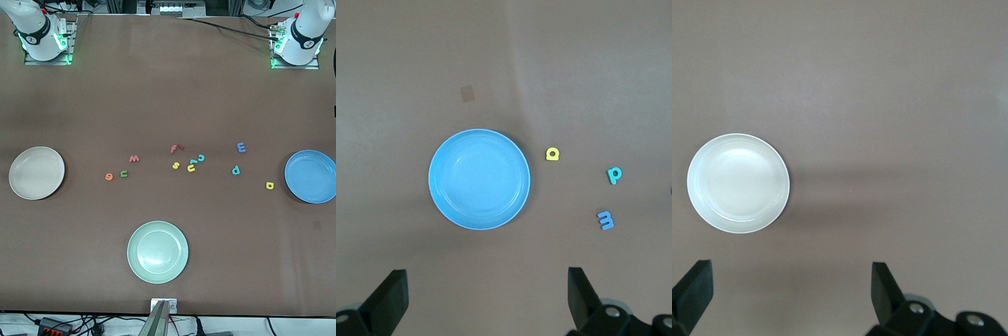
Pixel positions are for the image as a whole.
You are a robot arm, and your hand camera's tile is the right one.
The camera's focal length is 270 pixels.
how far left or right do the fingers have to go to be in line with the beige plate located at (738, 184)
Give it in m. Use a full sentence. The arm's lateral step to align the jaws with the beige plate located at (738, 184) is 0.135 m to the left.
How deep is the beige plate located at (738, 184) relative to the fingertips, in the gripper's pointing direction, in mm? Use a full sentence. For the fingertips to be even with the beige plate located at (738, 184), the arm must advance 382 mm.
